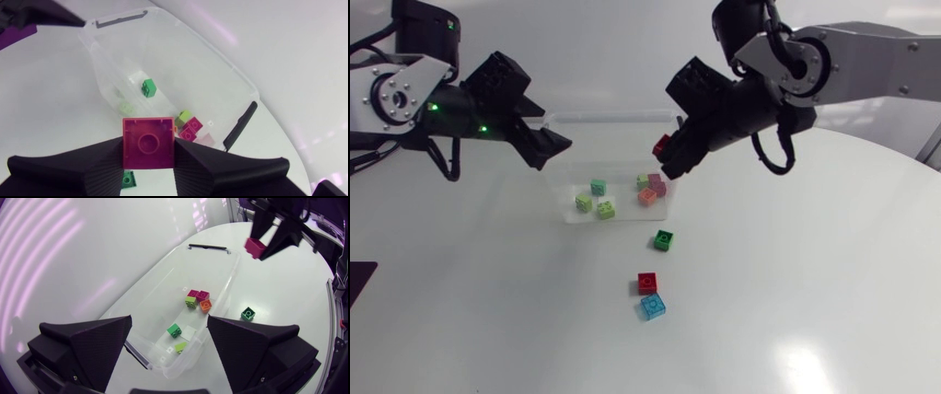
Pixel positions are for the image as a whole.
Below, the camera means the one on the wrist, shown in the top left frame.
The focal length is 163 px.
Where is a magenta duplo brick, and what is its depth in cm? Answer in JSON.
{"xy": [148, 143], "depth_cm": 9.8}
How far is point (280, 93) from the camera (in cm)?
43.0
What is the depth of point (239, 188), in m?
0.039
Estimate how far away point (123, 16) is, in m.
0.284
